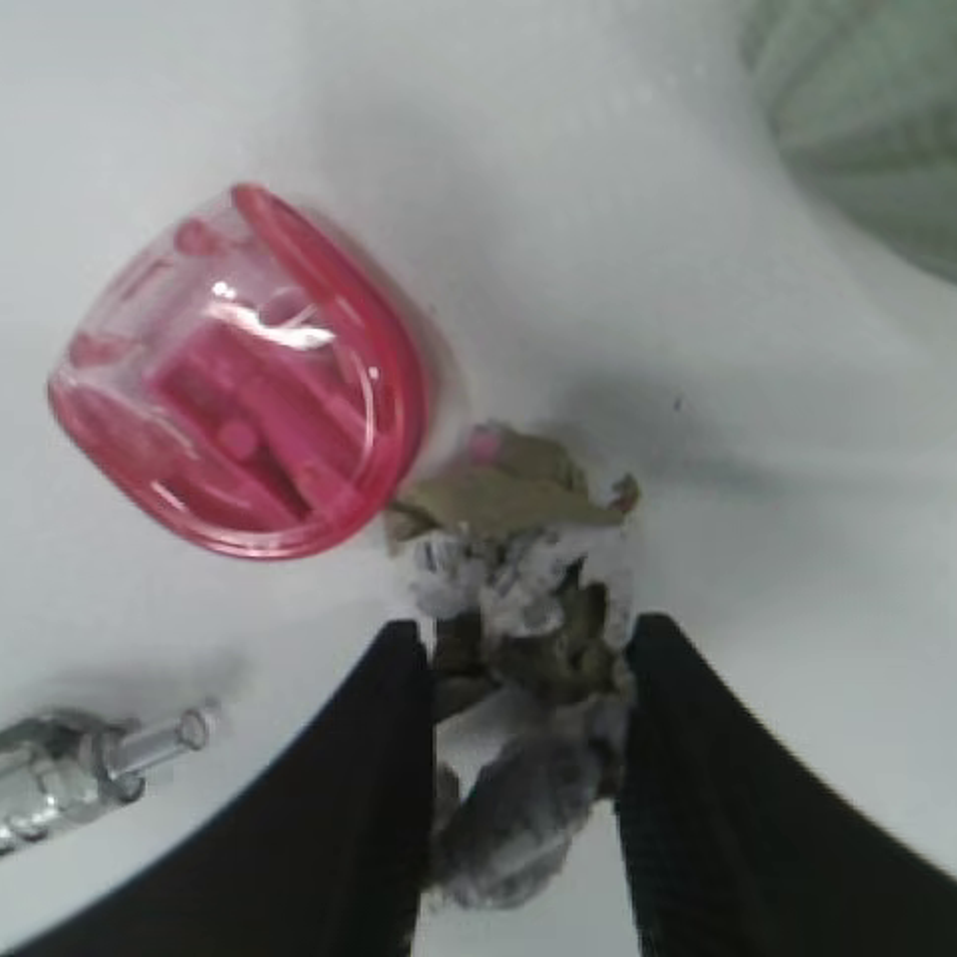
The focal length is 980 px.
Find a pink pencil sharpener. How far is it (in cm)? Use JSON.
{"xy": [246, 409], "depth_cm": 11.4}
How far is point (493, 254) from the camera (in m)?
0.12
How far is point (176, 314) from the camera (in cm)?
11.3
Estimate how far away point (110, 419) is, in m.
0.11
